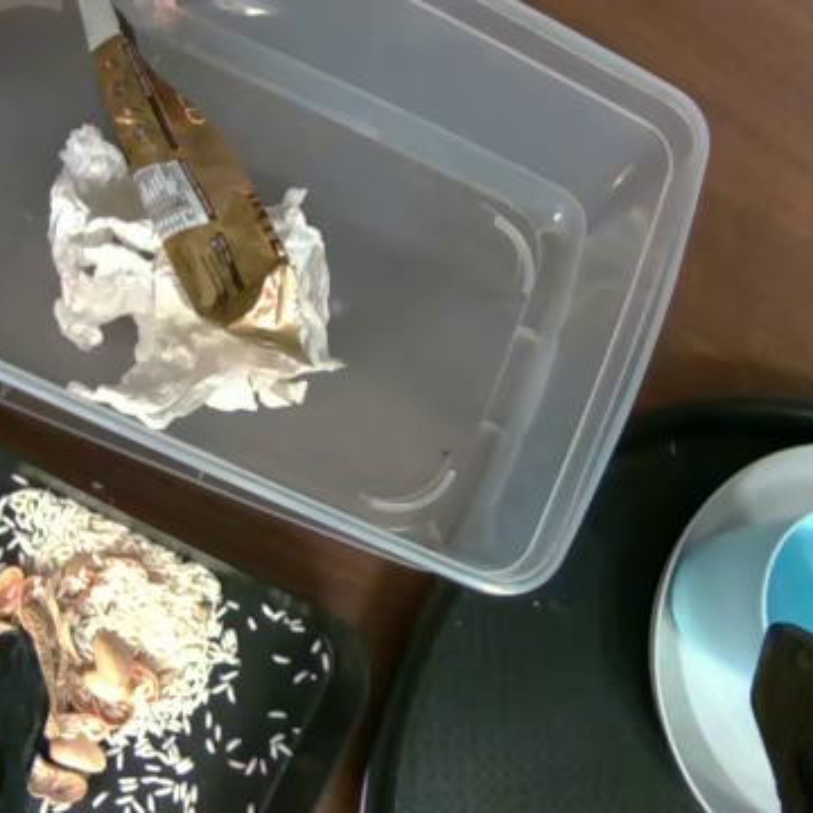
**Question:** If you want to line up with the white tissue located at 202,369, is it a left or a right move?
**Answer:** Left

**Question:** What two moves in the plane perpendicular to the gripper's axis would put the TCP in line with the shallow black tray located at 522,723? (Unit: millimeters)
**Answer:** 49 millimeters right / 183 millimeters down

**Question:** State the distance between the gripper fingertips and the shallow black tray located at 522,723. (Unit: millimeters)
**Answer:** About 240 millimeters

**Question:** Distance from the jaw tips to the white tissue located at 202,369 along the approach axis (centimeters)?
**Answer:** About 17 centimeters

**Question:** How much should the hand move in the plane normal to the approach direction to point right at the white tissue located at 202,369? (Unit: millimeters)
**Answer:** 73 millimeters left / 31 millimeters down

